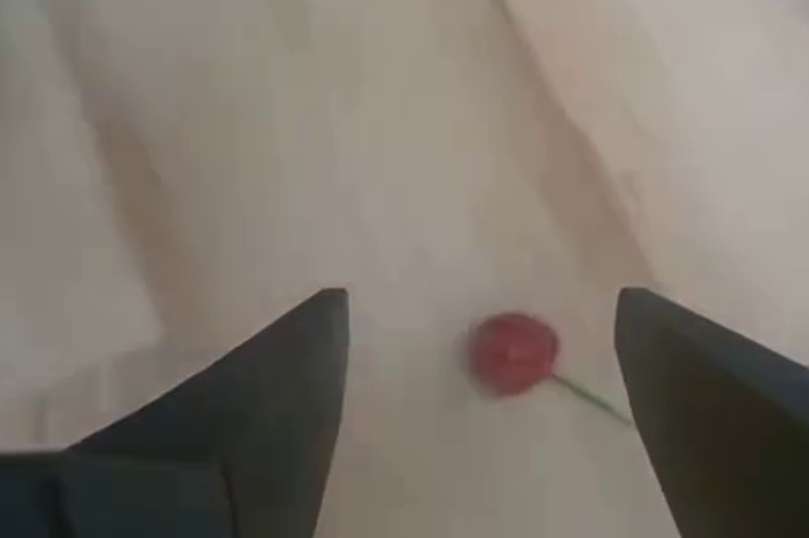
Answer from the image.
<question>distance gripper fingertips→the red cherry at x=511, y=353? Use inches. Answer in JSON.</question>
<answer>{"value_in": 3.0}</answer>
